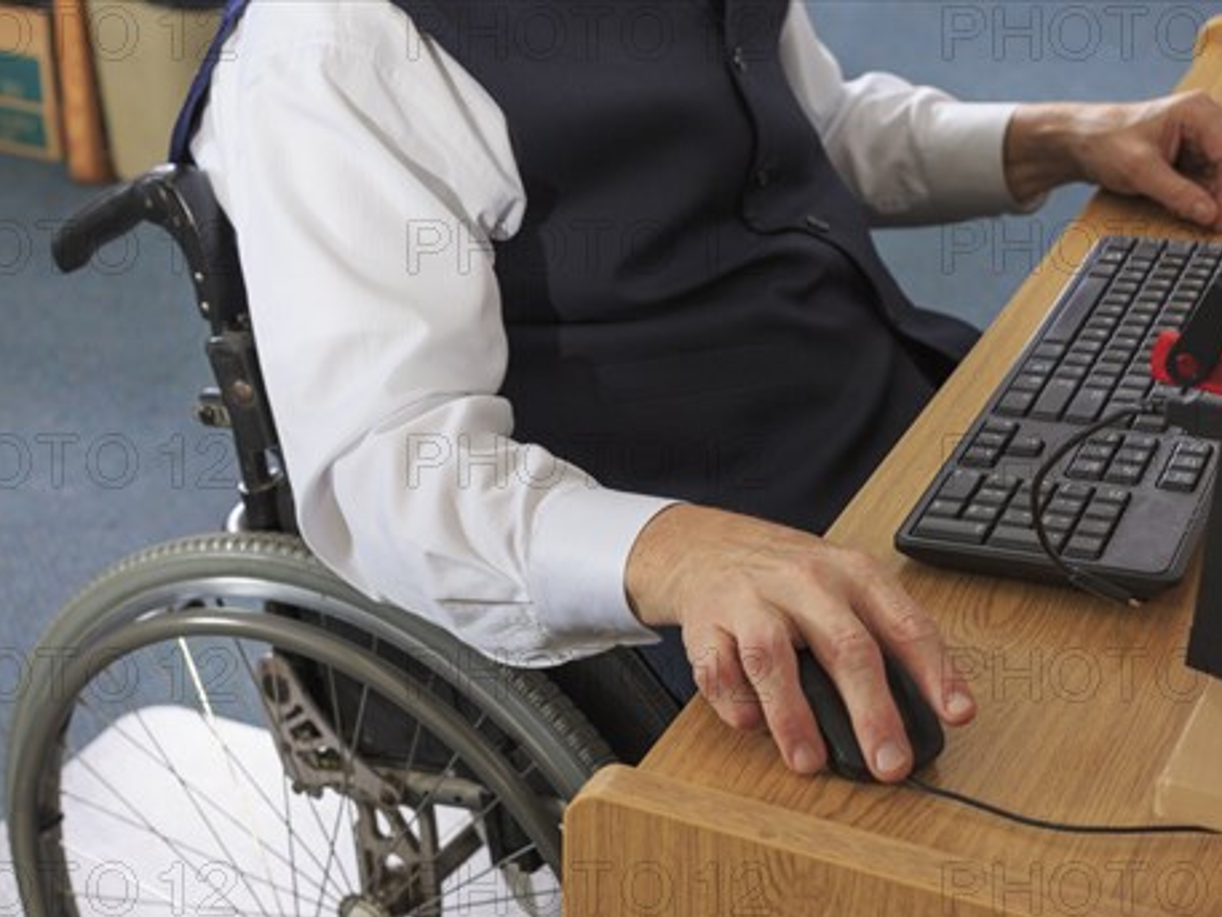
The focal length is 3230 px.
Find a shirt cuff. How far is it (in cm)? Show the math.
Location: (589, 568)
Endpoints: (578, 648), (597, 490)
Size in pixels = √((597 - 578)² + (648 - 490)²) = 159 px
Physical size ≈ 9.0 cm
Depth = focal length · physical size / size in pixels = 3230 · 9.0 / 159 = 182.8 cm
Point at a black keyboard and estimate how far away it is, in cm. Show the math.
Location: (1113, 466)
Endpoints: (1012, 573), (1188, 241)
Size in pixels = √((1188 - 1012)² + (573 - 241)²) = 376 px
Physical size ≈ 21.6 cm
Depth = focal length · physical size / size in pixels = 3230 · 21.6 / 376 = 185.6 cm
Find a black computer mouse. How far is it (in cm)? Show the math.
Location: (843, 720)
Endpoints: (803, 693), (945, 741)
Size in pixels = √((945 - 803)² + (741 - 693)²) = 150 px
Physical size ≈ 7.6 cm
Depth = focal length · physical size / size in pixels = 3230 · 7.6 / 150 = 163.7 cm
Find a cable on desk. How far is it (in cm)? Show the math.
Location: (1054, 824)
Endpoints: (902, 784), (1217, 832)
Size in pixels = √((1217 - 902)² + (832 - 784)²) = 319 px
Physical size ≈ 15.9 cm
Depth = focal length · physical size / size in pixels = 3230 · 15.9 / 319 = 161.0 cm
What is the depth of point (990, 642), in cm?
174.4
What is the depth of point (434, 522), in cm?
185.7
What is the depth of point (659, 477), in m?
2.112
